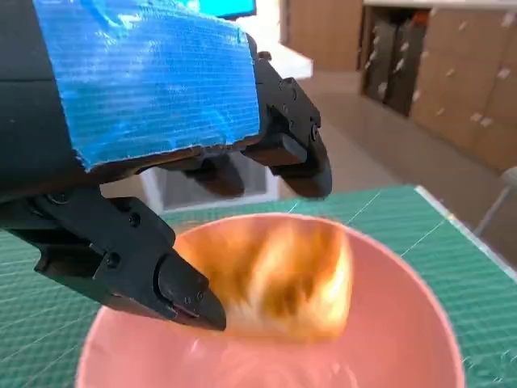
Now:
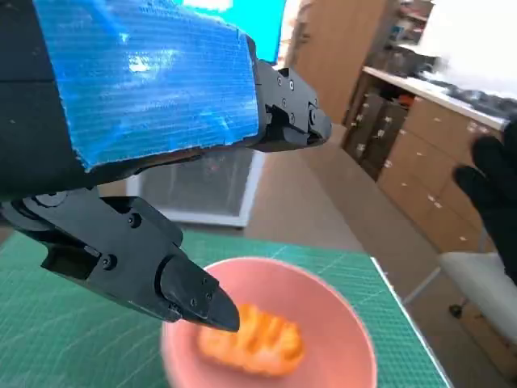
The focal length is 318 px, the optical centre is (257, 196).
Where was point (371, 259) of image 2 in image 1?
[417, 190]
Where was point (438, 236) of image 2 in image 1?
[493, 157]
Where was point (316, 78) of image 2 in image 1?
[315, 28]
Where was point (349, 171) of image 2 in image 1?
[375, 115]
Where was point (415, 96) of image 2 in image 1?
[430, 10]
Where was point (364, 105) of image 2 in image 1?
[375, 40]
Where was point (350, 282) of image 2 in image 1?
[394, 224]
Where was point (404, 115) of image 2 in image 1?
[422, 35]
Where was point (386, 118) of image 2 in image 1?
[403, 45]
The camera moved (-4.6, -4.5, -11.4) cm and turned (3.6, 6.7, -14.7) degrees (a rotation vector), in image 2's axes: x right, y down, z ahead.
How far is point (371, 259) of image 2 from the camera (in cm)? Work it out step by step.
In image 1: (417, 190)
Lens distortion: small
Corrected for the turn = (417, 190) rotated by (-3.6, -6.7, 14.7) degrees = (368, 244)
Disparity in y = 244 - 259 = -15 px
Pixels from centre = 244 - 196 = 48 px
Depth = (focal length * move down - pixels from centre * move ahead) / disparity = (318 * (-4.5) - 48 * (-11.4)) / (-15) = (-1431 - (-547.2)) / (-15) = -883.8 / (-15) = 58.9 cm
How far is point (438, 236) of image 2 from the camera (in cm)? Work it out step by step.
In image 1: (493, 157)
Lens distortion: small
Corrected for the turn = (493, 157) rotated by (-3.6, -6.7, 14.7) degrees = (440, 231)
Disparity in y = 231 - 236 = -5 px, too small to triangulate
Depth by eye ~ 200.8 cm
